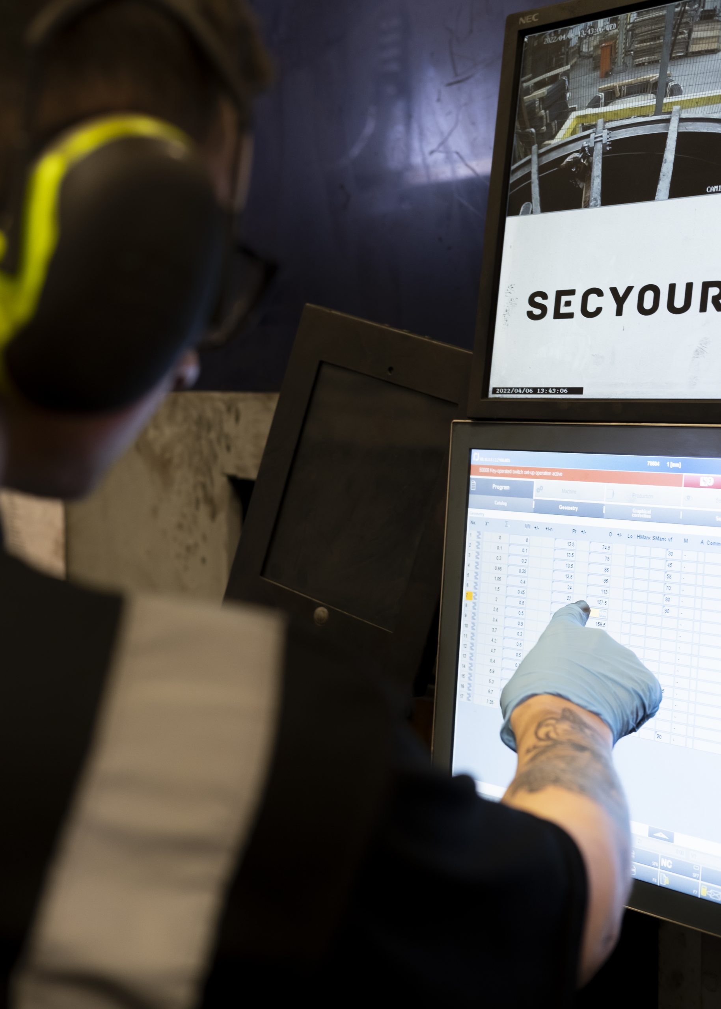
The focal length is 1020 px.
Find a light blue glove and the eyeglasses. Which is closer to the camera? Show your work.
Light blue glove: at (584, 675), depth ≈ 70.6 cm
Eyeglasses: at (239, 296), depth ≈ 58.5 cm
Comparison: 58.5 < 70.6
Answer: eyeglasses
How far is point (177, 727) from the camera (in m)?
0.441
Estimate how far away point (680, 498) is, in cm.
69.2
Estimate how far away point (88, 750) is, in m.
0.436
